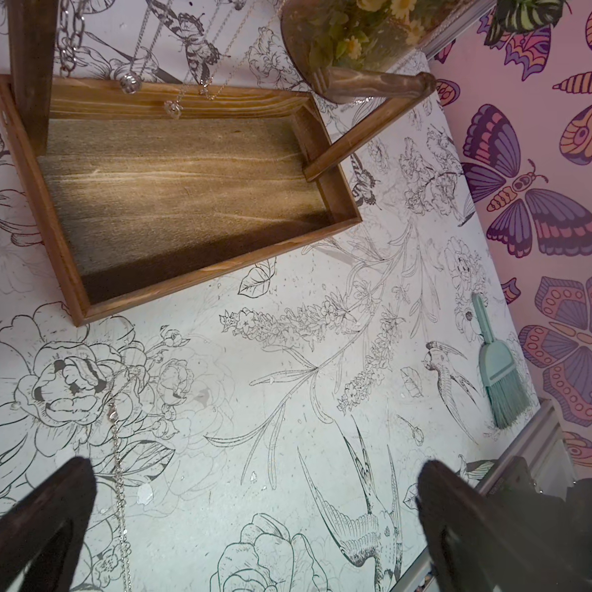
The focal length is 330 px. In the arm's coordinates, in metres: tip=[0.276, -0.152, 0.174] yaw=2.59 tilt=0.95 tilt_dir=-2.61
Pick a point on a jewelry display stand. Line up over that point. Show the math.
Jewelry display stand: pixel (178, 205)
Going straight down, the gripper lands at: (123, 440)
Gap right in the picture ~ 0.021 m
Gap up in the picture ~ 0.176 m
Picture right, in the arm's axes = (cos(yaw), sin(yaw)) = (cos(2.59), sin(2.59)) = (-0.852, 0.524)
Picture up, in the arm's axes = (-sin(yaw), cos(yaw)) = (-0.524, -0.852)
Move = gap right * picture right + gap up * picture up = 0.021 * (-0.852, 0.524) + 0.176 * (-0.524, -0.852) = (-0.110, -0.139) m
New position = tip + move = (0.276, -0.152) + (-0.110, -0.139) = (0.166, -0.291) m
Distance to move = sqrt((-0.110)**2 + (-0.139)**2) = 0.177 m
Lined up already (within 0.02 m)? 0.177 >= 0.02, so no
